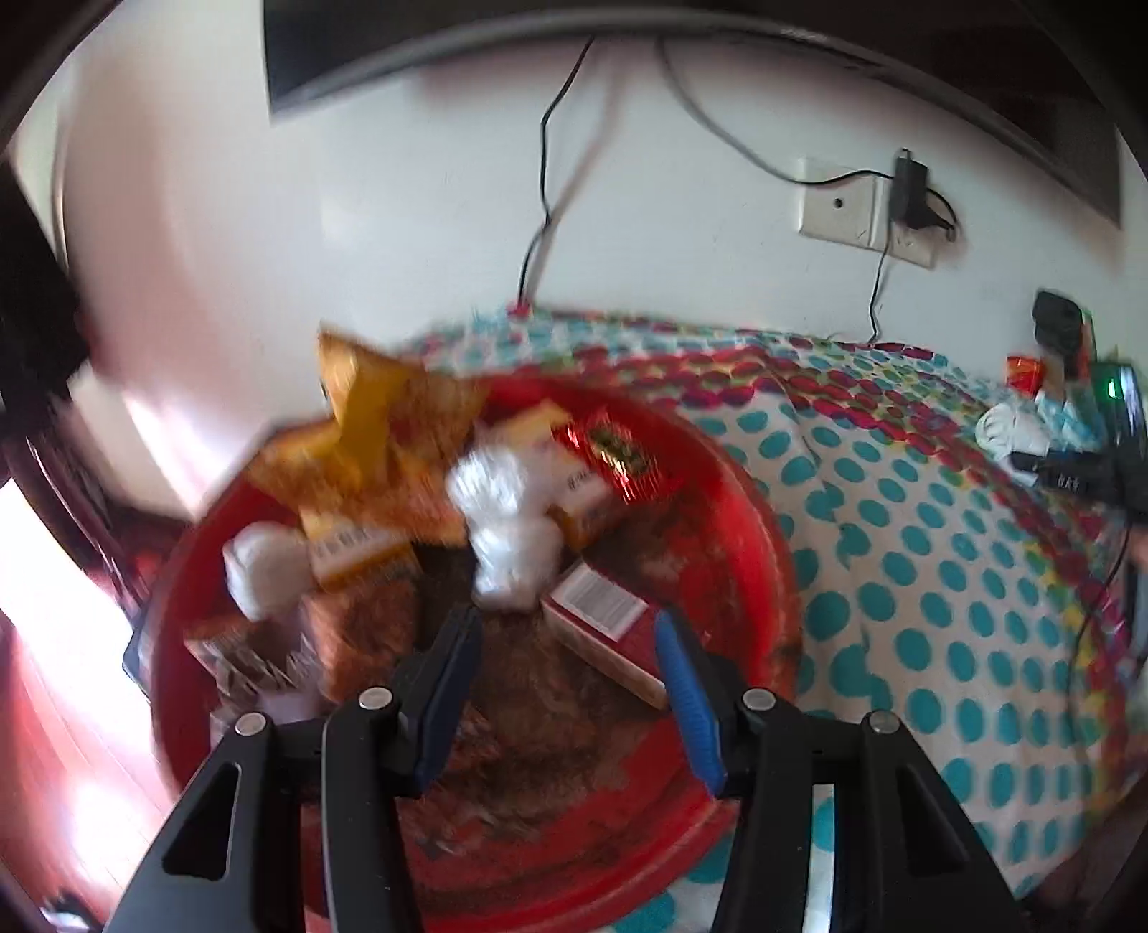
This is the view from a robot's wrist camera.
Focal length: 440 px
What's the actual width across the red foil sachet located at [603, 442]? 24 mm
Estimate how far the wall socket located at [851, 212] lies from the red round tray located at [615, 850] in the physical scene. 524 mm
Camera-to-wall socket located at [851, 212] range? 304 mm
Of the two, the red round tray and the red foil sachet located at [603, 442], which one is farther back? the red foil sachet
